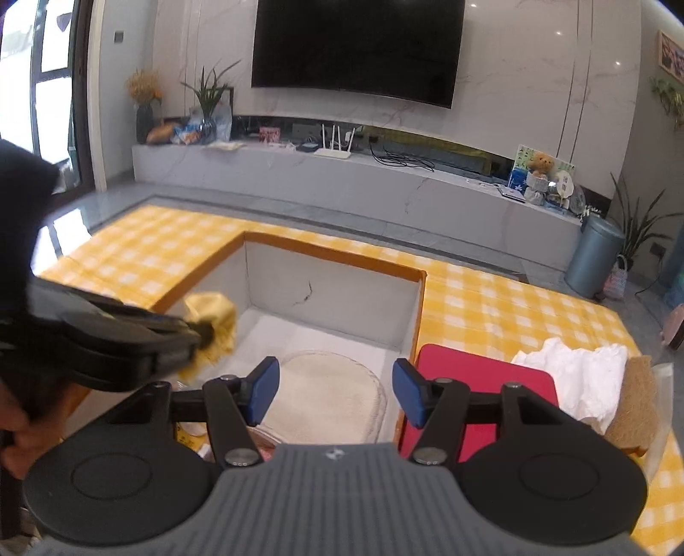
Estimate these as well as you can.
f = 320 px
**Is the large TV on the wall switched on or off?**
It looks switched off.

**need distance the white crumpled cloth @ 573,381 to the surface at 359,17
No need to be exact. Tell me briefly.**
Estimated: 184 cm.

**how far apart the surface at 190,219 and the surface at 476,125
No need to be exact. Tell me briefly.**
Around 159 cm, point to point.

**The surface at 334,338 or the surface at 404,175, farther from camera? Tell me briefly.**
The surface at 404,175, I'd say.

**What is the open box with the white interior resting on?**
The open box is resting on a table covered with a yellow and white checked tablecloth.

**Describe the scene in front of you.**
You are facing a table with a yellow and white checked covering, which holds an open box, a flat red item and a crumpled white item, while a black gripper is in the foreground and another dark device with something yellow near its tip comes in from the left. Behind the table is a bright room with a large dark screen on a marble-patterned wall. Below the screen is a long pale ledge with plants and assorted small items.

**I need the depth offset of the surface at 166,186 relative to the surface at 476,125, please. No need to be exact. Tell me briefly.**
By about 50 cm.

